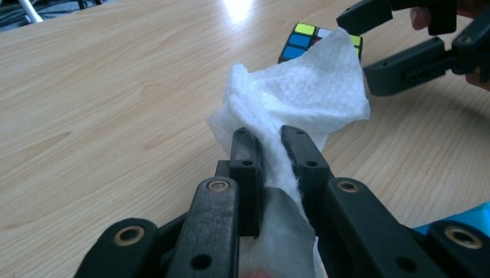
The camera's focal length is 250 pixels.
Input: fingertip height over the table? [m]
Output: 0.064m.
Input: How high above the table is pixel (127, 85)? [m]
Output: 0.000m.
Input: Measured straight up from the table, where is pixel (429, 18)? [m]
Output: 0.073m.
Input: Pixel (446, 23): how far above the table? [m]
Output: 0.071m.
